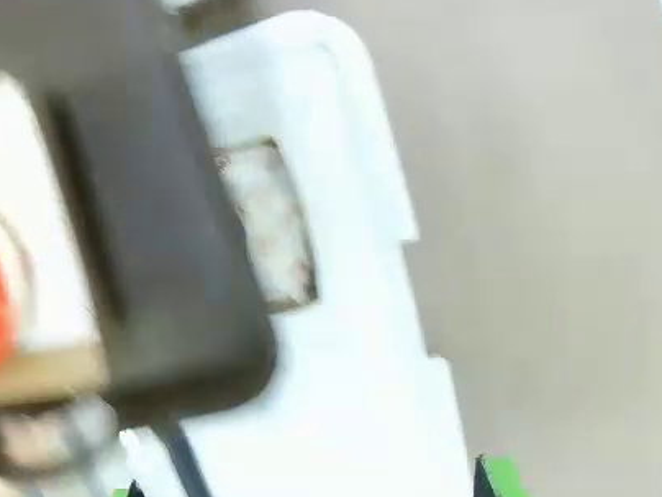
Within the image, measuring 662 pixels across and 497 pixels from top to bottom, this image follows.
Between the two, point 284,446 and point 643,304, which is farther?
point 284,446

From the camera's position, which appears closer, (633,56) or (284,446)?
(633,56)

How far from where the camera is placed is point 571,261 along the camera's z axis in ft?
1.46

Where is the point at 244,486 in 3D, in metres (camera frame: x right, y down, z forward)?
(-0.079, 0.224, 0.526)

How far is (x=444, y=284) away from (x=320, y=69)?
189mm

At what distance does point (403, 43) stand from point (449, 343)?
236 millimetres

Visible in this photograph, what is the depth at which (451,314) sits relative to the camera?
46.8cm

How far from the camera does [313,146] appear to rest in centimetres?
43.4

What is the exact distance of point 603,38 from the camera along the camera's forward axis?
0.40 metres

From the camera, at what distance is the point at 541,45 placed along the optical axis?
407 mm

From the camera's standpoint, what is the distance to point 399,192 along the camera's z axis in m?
0.42

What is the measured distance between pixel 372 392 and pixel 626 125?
0.30m

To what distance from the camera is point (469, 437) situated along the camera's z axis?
493 mm

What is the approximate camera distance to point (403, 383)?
0.48 metres

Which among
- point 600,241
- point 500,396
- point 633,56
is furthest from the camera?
point 500,396

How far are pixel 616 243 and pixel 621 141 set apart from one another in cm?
8.0

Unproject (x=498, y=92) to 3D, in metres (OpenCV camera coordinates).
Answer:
(0.125, -0.116, 0.420)

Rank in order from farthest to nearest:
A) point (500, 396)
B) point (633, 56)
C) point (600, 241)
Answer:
1. point (500, 396)
2. point (600, 241)
3. point (633, 56)

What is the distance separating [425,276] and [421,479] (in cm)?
18.6

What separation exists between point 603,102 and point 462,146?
0.385 feet

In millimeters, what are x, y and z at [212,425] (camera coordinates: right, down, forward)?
(-106, 160, 512)

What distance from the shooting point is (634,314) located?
0.45m

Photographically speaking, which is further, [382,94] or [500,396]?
[500,396]
